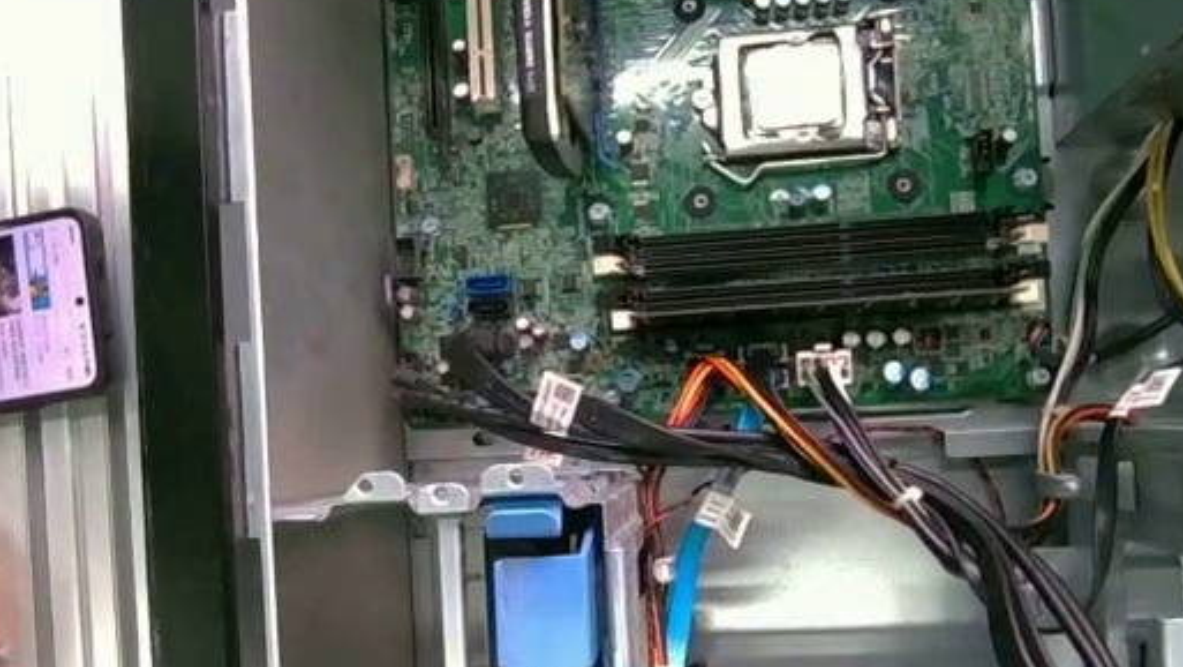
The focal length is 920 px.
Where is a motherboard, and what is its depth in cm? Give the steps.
Pixel: (713, 95)
Endpoints: (394, 138), (1037, 128)
Span in the image = √((1037 − 394)² + (138 − 128)²) = 643 px
True span ≈ 24.1 cm
Distance = focal length × true span ÷ span in the image = 920 × 24.1 ÷ 643 = 34.5 cm
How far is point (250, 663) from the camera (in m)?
0.204
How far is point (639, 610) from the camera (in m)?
0.264
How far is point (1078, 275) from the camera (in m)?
0.324
